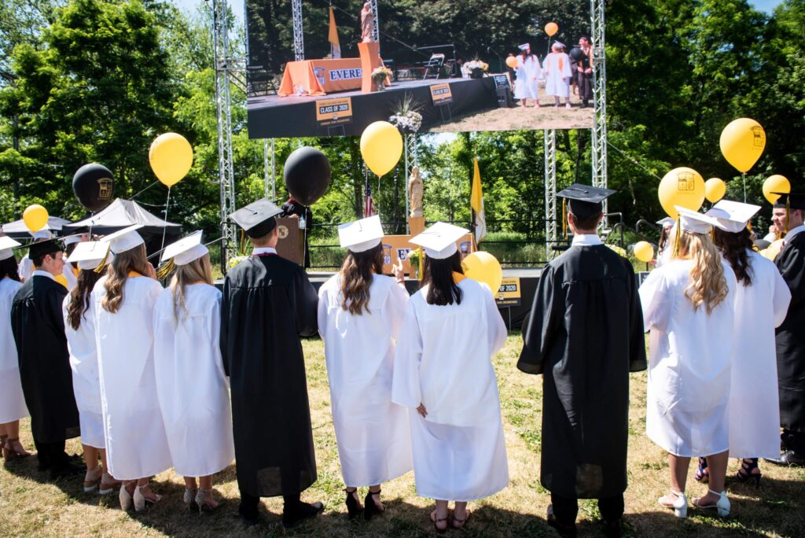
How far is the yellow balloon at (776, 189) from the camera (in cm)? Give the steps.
Endpoints: (763, 196), (788, 179)
Physical span ≈ 27.6 cm
Span in the image = √((788 − 763)² + (196 − 179)²) = 30 px
Focal length ≈ 550 px
Depth = focal length × physical span / span in the image = 550 × 27.6 / 30 = 506.0 cm
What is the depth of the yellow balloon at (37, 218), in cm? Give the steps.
Endpoints: (35, 204), (35, 232)
Physical span ≈ 26.6 cm
Span in the image = 232 − 204 = 28 px
Depth = focal length × physical span / span in the image = 550 × 26.6 / 28 = 522.5 cm
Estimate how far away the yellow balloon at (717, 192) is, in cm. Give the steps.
Endpoints: (715, 177), (715, 203)
Physical span ≈ 33.0 cm
Span in the image = 203 − 177 = 26 px
Depth = focal length × physical span / span in the image = 550 × 33.0 / 26 = 698.1 cm
